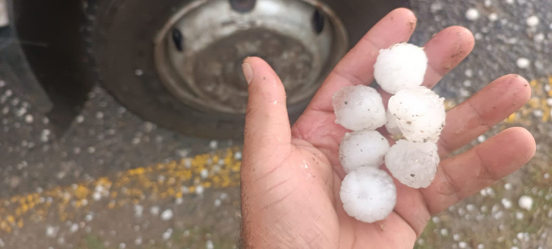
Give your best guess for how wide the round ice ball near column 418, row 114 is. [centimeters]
3.1 centimeters
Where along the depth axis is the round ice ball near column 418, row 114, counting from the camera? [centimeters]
32.3 centimeters
